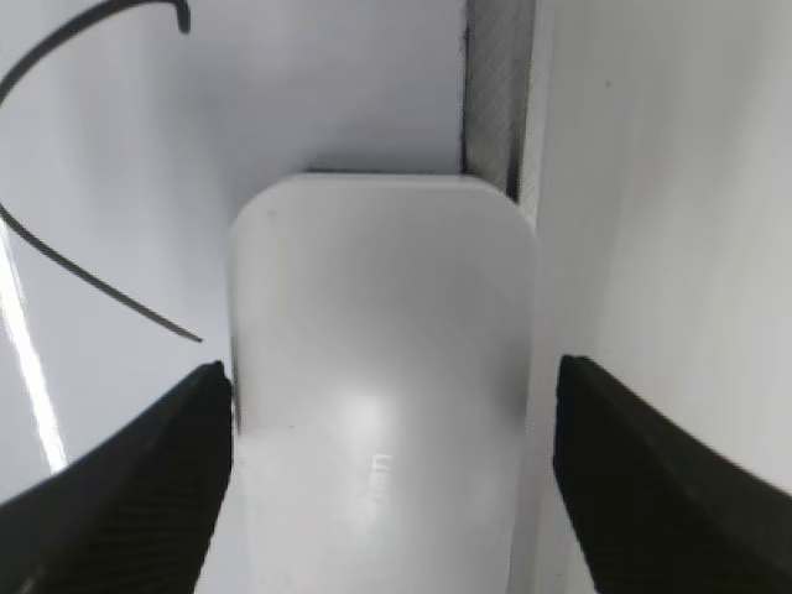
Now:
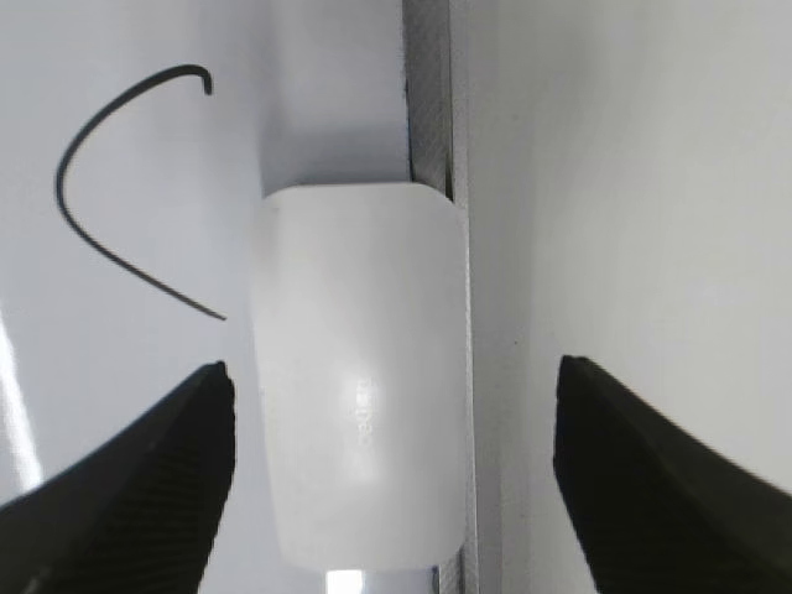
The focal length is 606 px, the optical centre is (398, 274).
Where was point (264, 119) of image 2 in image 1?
[259, 71]
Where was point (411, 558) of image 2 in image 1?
out of view
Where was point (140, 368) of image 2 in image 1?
[93, 388]
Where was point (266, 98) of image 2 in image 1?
[263, 41]
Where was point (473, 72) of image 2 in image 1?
[564, 17]
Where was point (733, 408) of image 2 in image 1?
out of view
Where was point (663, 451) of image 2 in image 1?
on the gripper
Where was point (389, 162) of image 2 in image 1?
[432, 143]
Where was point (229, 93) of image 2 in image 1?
[210, 31]
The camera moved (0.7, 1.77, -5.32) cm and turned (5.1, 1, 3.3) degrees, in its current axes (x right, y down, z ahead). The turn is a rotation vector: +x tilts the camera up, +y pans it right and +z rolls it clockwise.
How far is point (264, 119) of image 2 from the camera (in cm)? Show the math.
Match in image 1: (259, 71)
Lens distortion: small
With the camera's turn undone = (259, 71) rotated by (-5.1, -1, -3.3) degrees = (242, 137)
Parallax in x = 242 - 264 = -22 px
Pixels from centre = 242 - 398 = -156 px
Depth = (focal length * move right - pixels from centre * move ahead) / parallax = (606 * 0.7 - (-156) * (-5.32)) / (-22) = (424.2 - 829.92) / (-22) = -405.72 / (-22) = 18.4 cm
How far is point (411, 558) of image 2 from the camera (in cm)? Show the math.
Match in image 1: out of view, so can't triangulate
Depth by eye: about 21.2 cm
